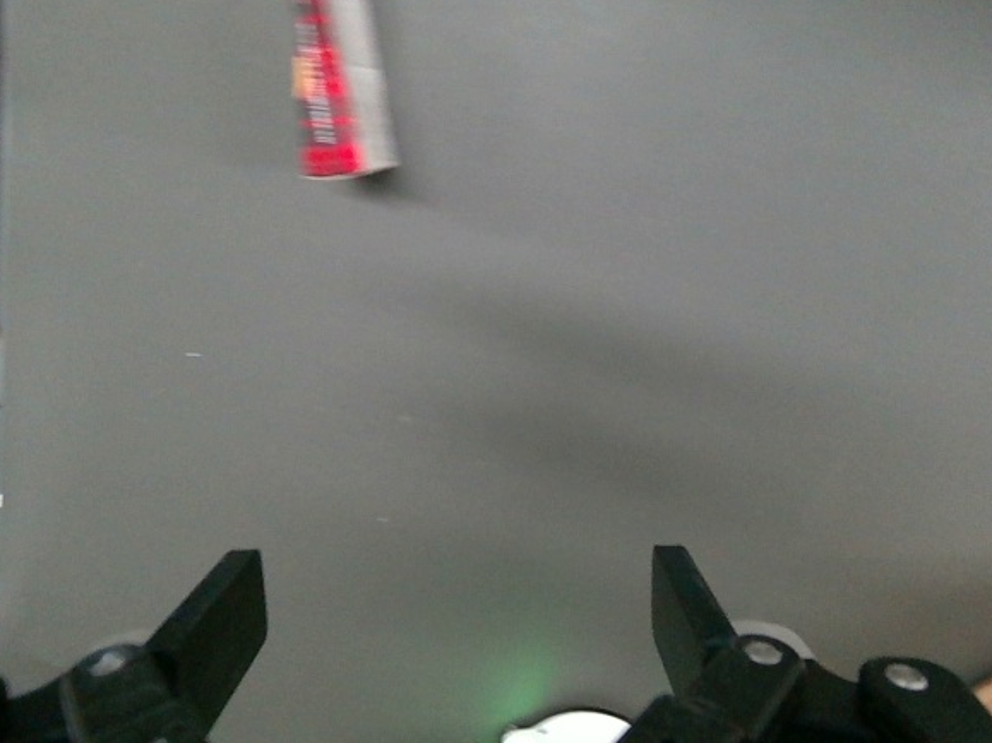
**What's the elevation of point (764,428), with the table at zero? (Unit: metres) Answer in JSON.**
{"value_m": 0.000}

